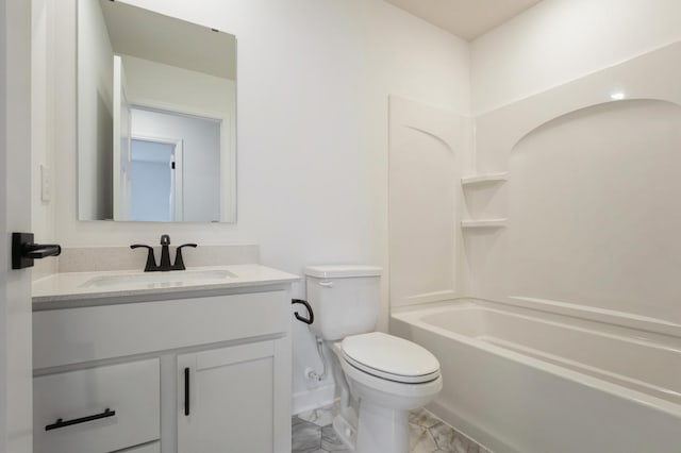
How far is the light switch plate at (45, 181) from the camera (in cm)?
119.9
